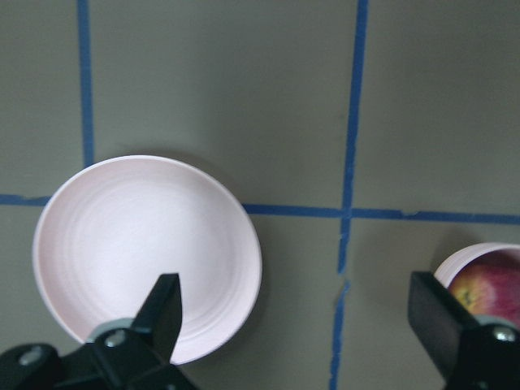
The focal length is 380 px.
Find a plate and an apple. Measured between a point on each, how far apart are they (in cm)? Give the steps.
Plate: at (136, 218), depth ~ 35.3 cm
Apple: at (486, 286), depth ~ 33.2 cm
Difference in the image plane ~ 31.9 cm
Depth difference = 35.3 - 33.2 = 2.1 cm
Distance = sqrt(difference in the image plane**2 + depth difference**2) = sqrt(31.9**2 + 2.1**2) = 32.0 cm
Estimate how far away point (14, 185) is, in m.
0.348
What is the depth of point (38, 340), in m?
0.373
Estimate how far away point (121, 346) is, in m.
0.099
